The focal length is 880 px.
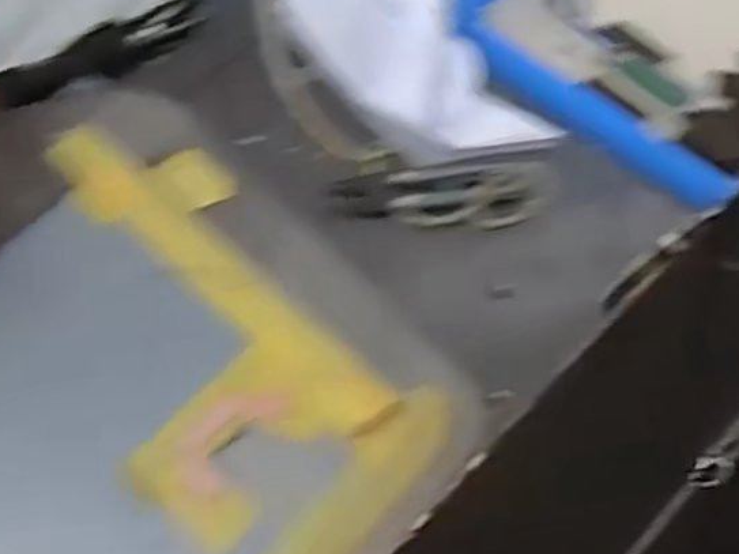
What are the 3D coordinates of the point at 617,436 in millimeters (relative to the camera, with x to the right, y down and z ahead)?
(85, 54, 310)

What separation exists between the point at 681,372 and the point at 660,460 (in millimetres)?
31

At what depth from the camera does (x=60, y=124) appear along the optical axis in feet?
1.518

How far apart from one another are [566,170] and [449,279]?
0.087 m

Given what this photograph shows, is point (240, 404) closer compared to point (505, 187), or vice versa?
point (240, 404)

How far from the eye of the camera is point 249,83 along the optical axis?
19.20 inches

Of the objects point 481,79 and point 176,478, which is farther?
point 481,79

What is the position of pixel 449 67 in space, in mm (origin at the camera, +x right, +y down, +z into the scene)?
(44, -114, 465)

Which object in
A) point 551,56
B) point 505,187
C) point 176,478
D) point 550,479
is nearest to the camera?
point 550,479

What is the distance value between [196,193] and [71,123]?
0.083m

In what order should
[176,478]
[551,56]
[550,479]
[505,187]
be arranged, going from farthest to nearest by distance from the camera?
[551,56], [505,187], [176,478], [550,479]

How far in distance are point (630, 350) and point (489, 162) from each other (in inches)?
6.57

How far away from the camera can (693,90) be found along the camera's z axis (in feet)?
1.657

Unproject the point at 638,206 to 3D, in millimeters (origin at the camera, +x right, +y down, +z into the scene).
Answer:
(136, -36, 443)

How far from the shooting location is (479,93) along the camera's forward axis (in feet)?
1.526

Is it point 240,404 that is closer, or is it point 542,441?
point 542,441

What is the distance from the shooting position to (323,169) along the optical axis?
456mm

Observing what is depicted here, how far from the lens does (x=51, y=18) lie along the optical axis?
0.476 metres

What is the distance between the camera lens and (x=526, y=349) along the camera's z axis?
41.6 centimetres

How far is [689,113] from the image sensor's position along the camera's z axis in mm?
496

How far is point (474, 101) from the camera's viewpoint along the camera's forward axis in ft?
1.519

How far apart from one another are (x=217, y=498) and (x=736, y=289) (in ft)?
0.737

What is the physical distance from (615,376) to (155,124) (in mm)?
287
